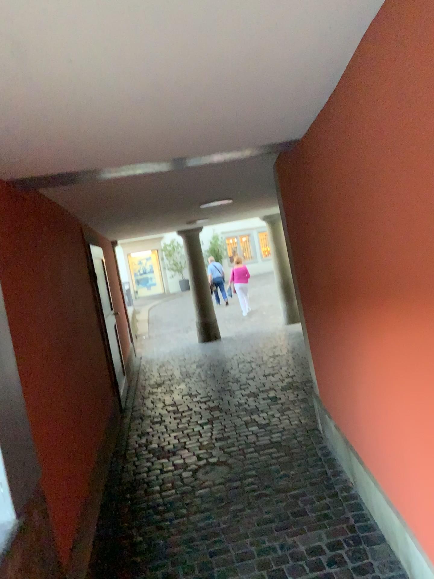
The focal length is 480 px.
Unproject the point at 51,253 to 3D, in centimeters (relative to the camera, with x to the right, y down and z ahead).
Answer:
(-105, -19, 310)

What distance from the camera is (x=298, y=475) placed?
299 centimetres

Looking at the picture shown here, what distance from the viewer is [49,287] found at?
2.86 m

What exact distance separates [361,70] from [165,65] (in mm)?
572

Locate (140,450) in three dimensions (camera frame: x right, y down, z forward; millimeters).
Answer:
(-599, 1319, 3812)

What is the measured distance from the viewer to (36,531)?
1.86 meters

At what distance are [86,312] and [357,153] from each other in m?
3.15

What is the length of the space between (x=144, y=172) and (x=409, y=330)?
2094 mm

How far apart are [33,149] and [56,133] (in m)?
0.22

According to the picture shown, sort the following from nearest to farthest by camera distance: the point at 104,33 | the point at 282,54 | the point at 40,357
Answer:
the point at 104,33 → the point at 282,54 → the point at 40,357

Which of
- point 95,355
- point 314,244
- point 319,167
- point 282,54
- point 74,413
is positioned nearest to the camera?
point 282,54

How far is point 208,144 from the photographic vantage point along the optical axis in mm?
2424

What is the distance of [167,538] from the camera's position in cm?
255

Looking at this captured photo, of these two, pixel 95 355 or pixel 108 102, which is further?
pixel 95 355

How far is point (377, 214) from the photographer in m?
1.55

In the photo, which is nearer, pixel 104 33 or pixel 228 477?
pixel 104 33

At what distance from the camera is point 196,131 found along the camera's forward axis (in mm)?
2080

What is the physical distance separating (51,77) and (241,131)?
115 cm

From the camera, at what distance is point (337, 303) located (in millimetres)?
2396

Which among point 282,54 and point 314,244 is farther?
point 314,244

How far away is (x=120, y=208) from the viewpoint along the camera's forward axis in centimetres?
459

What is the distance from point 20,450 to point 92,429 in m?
1.79

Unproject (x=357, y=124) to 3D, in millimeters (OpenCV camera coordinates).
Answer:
(458, -514, 1563)
